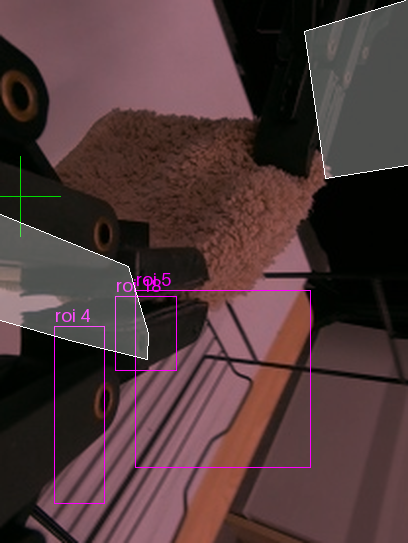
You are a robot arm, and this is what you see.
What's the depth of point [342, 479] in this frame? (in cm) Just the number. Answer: 139.3
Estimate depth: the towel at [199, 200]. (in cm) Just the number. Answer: 15.7
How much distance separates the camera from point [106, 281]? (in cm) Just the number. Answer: 7.8
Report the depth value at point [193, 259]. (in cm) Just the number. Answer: 10.6
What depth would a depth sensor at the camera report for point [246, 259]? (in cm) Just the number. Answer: 15.3
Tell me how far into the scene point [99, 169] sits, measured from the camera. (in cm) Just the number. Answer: 18.1
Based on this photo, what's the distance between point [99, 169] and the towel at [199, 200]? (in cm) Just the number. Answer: 5.3
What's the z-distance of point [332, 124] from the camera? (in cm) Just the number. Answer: 16.9
